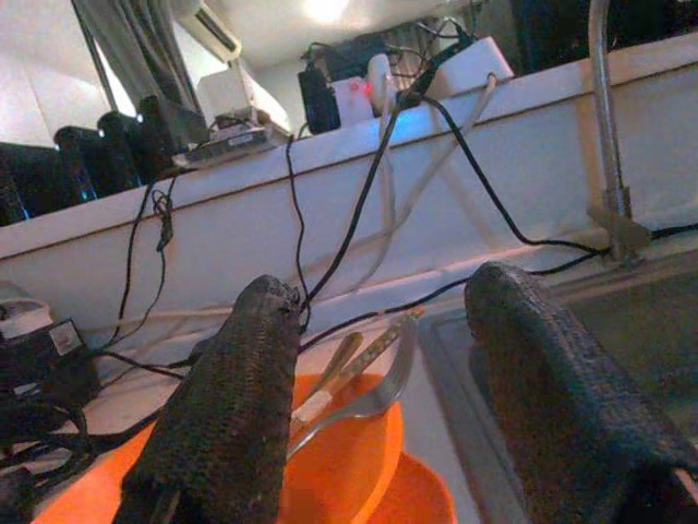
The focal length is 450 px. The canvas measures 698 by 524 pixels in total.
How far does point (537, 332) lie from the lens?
74 mm

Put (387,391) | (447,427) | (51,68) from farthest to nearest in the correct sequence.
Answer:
(51,68) → (447,427) → (387,391)

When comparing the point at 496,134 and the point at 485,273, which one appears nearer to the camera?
the point at 485,273

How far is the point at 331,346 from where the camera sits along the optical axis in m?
0.517

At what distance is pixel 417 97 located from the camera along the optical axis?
51.9 centimetres

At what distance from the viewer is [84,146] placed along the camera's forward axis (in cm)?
60.3

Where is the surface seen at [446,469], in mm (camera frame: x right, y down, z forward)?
(57, 129, 275)

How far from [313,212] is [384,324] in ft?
0.530

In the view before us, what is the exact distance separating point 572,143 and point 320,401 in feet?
1.452

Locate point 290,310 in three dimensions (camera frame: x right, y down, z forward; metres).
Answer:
(-0.014, 0.010, 0.095)

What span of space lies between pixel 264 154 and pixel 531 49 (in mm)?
386

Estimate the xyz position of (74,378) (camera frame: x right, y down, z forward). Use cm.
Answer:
(-34.0, 13.9, 53.0)

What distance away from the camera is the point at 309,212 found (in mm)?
538

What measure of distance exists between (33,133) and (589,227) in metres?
1.011

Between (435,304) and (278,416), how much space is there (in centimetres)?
49.1

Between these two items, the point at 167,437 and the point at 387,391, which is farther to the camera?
the point at 387,391

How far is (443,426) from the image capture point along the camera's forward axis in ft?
1.050

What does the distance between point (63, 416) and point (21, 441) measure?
0.042 metres

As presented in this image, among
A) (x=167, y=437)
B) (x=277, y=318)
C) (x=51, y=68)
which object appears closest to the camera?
(x=167, y=437)

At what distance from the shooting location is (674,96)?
523 mm

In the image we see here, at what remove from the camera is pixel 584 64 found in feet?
1.625

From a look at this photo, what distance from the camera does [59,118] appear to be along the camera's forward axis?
0.959 meters

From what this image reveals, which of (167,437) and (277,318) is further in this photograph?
(277,318)
